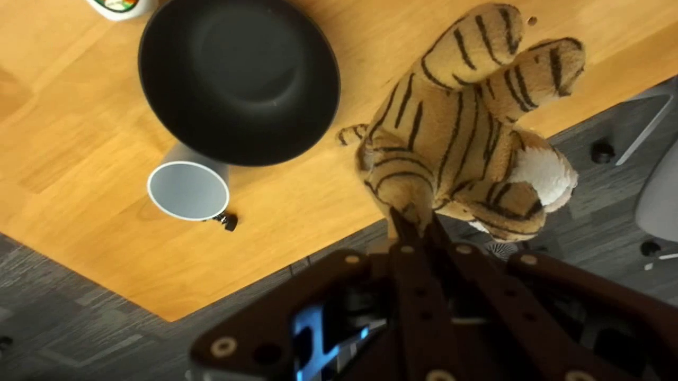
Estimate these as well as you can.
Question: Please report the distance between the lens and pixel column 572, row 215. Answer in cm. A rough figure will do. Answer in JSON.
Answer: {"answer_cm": 170}

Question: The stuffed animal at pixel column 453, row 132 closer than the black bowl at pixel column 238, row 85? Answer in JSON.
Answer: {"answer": true}

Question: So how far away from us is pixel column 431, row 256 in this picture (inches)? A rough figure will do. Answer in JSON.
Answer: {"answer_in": 5}

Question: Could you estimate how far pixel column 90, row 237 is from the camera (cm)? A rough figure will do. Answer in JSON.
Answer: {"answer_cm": 55}

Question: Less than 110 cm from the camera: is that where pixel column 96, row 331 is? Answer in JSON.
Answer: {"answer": false}

